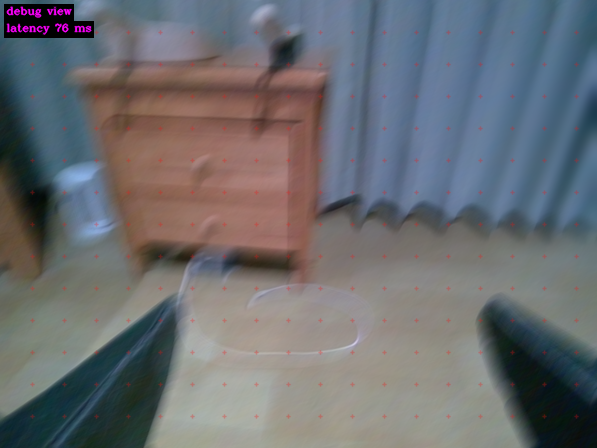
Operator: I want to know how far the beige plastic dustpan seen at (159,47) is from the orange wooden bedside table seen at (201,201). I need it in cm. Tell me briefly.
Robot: Approximately 30.6 cm.
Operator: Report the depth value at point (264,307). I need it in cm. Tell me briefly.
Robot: 87.3 cm from the camera.
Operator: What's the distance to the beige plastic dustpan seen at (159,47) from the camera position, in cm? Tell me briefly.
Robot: Looks like 67.4 cm.
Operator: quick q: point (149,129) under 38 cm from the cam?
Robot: no
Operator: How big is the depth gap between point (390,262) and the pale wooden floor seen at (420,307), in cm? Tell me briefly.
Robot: That's about 13.6 cm.
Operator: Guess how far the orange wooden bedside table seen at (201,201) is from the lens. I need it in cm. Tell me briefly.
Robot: Its depth is about 80.6 cm.
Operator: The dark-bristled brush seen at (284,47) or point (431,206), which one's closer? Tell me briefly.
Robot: Closer: the dark-bristled brush seen at (284,47)
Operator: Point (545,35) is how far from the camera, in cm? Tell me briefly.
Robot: 83.2 cm from the camera.
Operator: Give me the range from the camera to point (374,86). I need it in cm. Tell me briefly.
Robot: It's roughly 90.8 cm from the lens.
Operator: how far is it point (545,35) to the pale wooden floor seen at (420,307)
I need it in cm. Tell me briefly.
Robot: About 68.4 cm.
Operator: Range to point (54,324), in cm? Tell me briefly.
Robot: Somewhere near 82.2 cm.
